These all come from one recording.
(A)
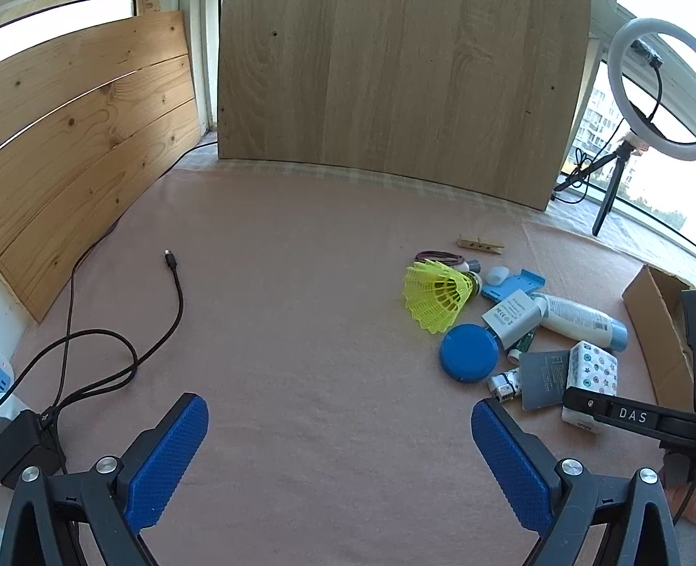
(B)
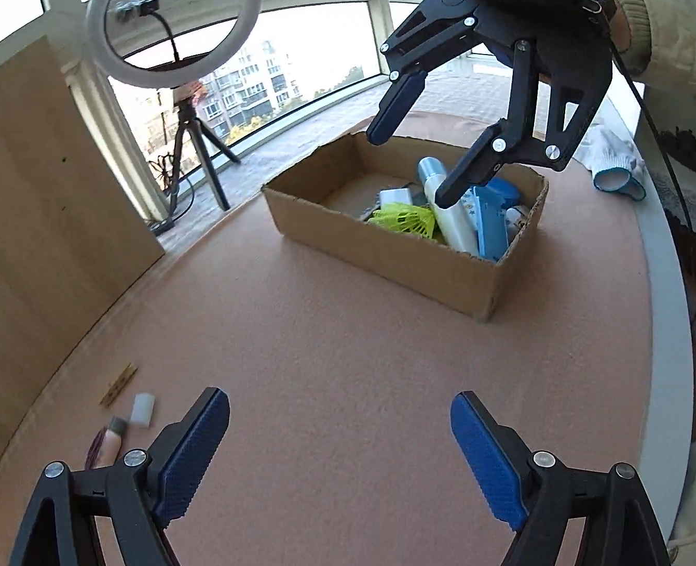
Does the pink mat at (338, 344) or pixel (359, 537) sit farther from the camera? My answer is the pink mat at (338, 344).
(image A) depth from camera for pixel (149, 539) The depth is 13.1 cm.
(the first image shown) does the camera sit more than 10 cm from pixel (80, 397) Yes
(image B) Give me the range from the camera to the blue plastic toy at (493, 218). I'd say 24.7 cm.
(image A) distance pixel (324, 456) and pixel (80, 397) Looks like 20.7 cm.
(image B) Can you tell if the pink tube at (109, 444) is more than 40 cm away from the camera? No
